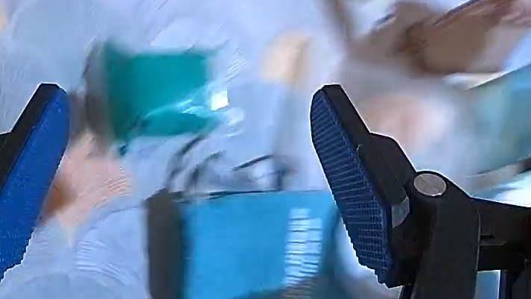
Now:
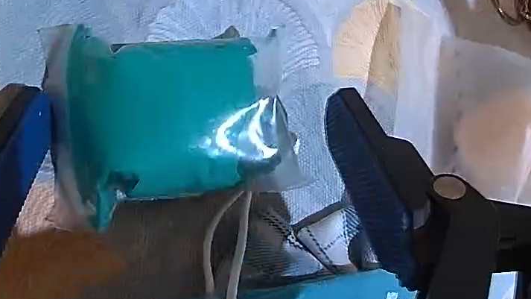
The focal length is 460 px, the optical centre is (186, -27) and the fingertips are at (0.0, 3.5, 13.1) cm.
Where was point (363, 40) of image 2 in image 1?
[282, 58]
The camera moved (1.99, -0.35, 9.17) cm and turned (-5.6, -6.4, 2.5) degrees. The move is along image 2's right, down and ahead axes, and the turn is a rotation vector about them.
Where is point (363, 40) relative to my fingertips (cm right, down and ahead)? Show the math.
Same point in image 1: (282, 58)
Lens distortion: noticeable, but triangulation still works here
With the camera's turn undone = (282, 58) rotated by (5.6, 6.4, -2.5) degrees = (338, 9)
Disparity in y = 9 - 40 = -31 px
Pixels from centre = 9 - (-27) = 36 px
Depth = (focal length * move down - pixels from centre * move ahead) / disparity = (460 * (-0.35) - 36 * 9.17) / (-31) = (-161 - 330.12) / (-31) = -491.12 / (-31) = 15.8 cm
Right of the camera: about 6.5 cm
Down from the camera: about 2.5 cm
Offset = (right, down, depth) - fingertips = (6.5, 2.5, 15.8) - (0.0, 3.5, 13.1) = (6.5, -1.0, 2.7) cm
If I closed now, would that point be between the fingertips? no
